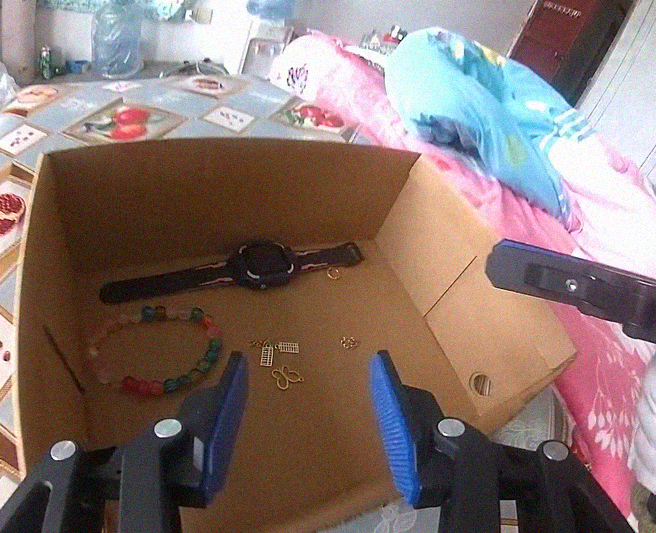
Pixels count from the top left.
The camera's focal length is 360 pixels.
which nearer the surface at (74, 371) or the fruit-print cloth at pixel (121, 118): The surface at (74, 371)
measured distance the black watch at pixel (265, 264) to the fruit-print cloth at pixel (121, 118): 31 cm
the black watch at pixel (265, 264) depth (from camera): 29 cm
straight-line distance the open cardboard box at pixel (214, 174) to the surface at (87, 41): 198 cm
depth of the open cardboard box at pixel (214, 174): 23 cm
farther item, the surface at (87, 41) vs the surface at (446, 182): The surface at (87, 41)
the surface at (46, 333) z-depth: 13 cm
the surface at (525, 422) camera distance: 27 cm
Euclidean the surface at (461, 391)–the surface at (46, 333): 30 cm
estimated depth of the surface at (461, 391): 29 cm
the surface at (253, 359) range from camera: 25 cm
